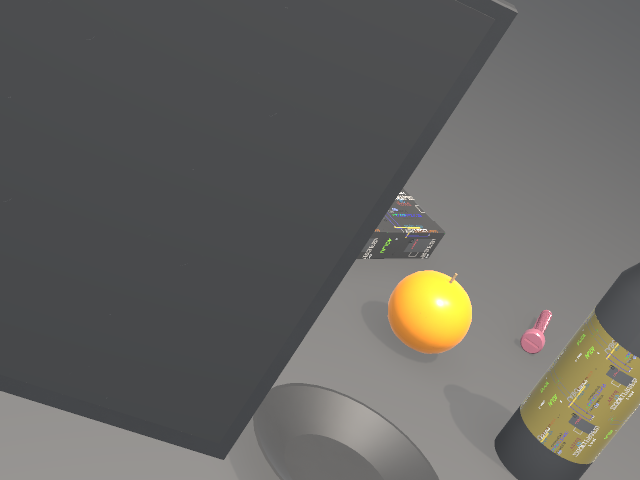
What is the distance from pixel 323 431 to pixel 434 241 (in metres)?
0.390

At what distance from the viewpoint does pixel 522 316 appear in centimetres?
147.0

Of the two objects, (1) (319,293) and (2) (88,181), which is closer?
(2) (88,181)

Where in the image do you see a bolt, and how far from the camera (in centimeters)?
[535, 335], 139.8 centimeters

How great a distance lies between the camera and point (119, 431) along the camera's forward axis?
984 mm

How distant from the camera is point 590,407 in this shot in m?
1.164

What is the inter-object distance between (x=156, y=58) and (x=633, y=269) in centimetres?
55.2

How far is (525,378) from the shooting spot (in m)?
1.362

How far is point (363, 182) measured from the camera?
0.785 m

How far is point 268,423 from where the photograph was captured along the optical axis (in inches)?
41.53

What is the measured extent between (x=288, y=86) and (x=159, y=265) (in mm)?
127

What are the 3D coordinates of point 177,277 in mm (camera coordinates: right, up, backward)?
(-78, -21, -800)

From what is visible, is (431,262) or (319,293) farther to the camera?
(431,262)

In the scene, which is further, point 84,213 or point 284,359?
point 284,359

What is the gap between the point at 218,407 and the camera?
856mm

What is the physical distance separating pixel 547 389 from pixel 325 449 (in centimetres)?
21.1

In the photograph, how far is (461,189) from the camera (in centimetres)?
166.4

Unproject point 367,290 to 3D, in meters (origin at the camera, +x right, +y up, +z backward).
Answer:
(0.044, -0.046, -1.340)
